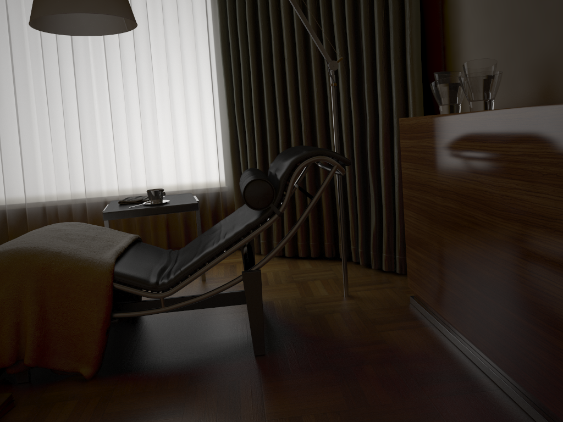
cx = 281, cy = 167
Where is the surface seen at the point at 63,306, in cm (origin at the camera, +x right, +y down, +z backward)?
(-82, 52, -183)

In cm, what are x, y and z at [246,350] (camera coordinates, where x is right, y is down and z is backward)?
(-14, 75, -197)

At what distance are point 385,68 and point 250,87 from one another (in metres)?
1.05

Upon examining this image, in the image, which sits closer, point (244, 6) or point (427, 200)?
point (427, 200)

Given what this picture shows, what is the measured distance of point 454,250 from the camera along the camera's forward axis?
5.91 feet

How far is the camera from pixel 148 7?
358cm

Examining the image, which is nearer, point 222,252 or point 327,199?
point 222,252

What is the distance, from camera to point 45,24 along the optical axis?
223cm

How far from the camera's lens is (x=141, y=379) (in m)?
1.79

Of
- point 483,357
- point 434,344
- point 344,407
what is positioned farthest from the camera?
point 434,344

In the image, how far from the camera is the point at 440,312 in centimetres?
198

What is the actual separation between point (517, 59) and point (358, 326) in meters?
1.34

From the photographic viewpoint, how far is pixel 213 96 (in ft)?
11.9

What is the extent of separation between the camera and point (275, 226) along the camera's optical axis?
3.35m

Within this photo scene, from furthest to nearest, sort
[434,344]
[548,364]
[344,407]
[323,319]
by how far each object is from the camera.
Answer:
[323,319] > [434,344] > [344,407] > [548,364]

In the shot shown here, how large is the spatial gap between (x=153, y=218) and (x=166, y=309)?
1.84 meters

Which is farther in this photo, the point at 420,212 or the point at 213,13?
the point at 213,13

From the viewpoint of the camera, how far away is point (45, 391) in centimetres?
176

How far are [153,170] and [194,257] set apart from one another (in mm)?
1828

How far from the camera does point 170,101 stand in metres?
3.60

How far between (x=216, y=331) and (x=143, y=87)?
2074 millimetres

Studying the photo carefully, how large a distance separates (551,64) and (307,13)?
5.51ft

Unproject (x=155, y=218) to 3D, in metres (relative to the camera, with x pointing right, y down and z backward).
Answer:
(-0.95, 0.39, -3.67)
